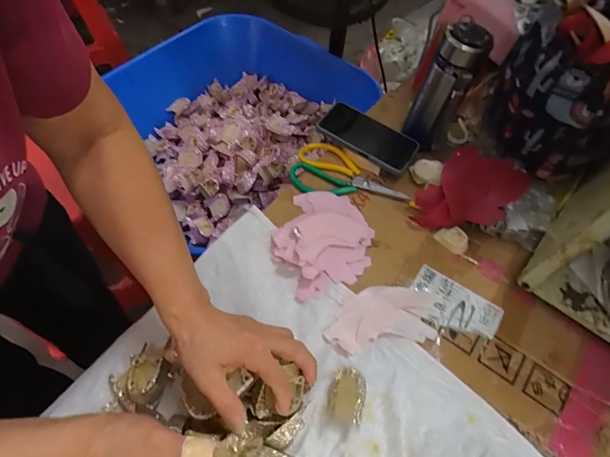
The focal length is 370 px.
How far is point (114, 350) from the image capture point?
0.458 m

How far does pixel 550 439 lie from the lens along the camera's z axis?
421mm

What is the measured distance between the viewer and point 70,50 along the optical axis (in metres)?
0.258

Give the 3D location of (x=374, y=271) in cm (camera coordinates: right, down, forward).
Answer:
(9.9, 6.2, 52.5)

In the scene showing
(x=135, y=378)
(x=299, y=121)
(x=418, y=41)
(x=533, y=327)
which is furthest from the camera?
(x=418, y=41)

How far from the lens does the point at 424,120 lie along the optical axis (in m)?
0.581

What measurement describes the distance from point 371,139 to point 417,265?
246mm

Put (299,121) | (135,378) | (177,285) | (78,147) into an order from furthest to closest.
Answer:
(299,121) → (135,378) → (177,285) → (78,147)

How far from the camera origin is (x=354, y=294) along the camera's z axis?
50.4cm

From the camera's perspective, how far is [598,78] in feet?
1.213

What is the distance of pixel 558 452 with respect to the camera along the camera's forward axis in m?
0.415

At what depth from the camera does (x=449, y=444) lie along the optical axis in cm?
41.8

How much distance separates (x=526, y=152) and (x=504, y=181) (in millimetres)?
49

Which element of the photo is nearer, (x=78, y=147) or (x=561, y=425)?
(x=78, y=147)

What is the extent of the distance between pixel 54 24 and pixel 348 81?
0.708 m

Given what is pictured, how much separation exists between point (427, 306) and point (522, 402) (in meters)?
0.151

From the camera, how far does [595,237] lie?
0.367m

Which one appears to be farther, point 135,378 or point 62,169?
point 135,378

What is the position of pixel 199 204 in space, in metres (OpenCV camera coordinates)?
(-0.210, -0.048, 0.738)

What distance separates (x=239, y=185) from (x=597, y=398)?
0.611 m

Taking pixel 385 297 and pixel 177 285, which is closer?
pixel 177 285

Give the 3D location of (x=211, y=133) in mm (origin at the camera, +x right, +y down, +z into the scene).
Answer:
(-196, -200, 771)

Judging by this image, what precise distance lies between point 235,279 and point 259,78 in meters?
0.683
